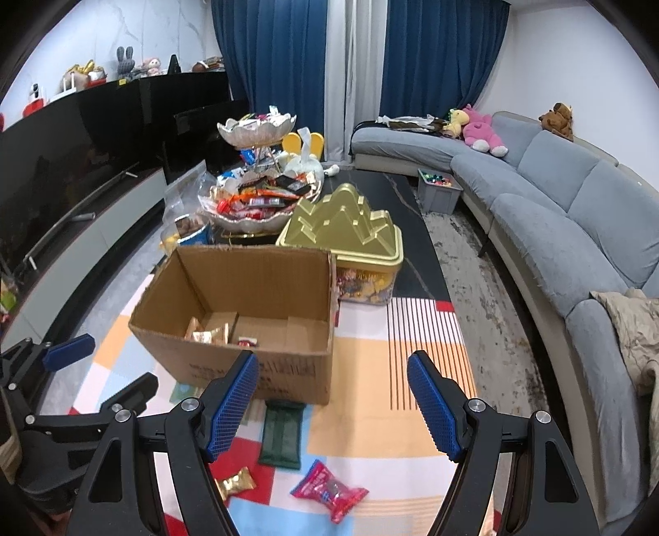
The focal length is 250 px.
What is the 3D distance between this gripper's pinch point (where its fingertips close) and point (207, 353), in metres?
0.160

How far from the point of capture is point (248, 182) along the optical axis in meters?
0.601

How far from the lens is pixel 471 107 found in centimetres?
185.6

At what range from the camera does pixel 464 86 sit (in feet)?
5.558

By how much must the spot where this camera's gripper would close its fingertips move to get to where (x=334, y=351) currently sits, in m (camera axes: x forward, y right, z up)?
(0.253, 0.001, -0.068)

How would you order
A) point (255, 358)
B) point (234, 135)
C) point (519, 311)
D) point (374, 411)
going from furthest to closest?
point (519, 311) → point (234, 135) → point (374, 411) → point (255, 358)

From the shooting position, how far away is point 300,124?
2.151 metres

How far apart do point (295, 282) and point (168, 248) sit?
0.335m

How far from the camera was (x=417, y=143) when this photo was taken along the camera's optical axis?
5.148 ft

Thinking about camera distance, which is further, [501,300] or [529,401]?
[501,300]

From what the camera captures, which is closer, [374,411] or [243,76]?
[374,411]

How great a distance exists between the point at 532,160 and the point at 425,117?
47.31 inches

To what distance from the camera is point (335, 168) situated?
2.947ft

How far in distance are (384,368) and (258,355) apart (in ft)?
0.705

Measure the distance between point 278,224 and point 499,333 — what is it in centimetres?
93.8

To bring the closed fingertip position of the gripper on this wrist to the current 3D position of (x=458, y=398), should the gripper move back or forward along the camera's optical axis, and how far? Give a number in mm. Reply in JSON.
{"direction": "back", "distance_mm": 51}

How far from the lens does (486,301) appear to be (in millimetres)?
1003

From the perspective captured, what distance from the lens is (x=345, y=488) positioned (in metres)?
0.220

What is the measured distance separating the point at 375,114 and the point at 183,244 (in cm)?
247.7

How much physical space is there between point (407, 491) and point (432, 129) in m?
2.267

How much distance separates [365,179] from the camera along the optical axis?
0.912 meters

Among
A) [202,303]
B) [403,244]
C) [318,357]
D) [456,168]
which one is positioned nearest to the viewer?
[318,357]

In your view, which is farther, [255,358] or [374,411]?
[374,411]

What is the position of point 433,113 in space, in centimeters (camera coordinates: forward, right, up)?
(201.1, 101.5, 173.4)

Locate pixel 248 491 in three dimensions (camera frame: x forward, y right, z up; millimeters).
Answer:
(220, -104, -254)

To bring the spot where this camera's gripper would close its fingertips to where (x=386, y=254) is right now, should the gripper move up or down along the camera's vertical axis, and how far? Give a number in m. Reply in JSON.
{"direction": "up", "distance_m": 0.082}

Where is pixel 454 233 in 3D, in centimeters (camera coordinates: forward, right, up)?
(140.6, 74.0, 30.4)
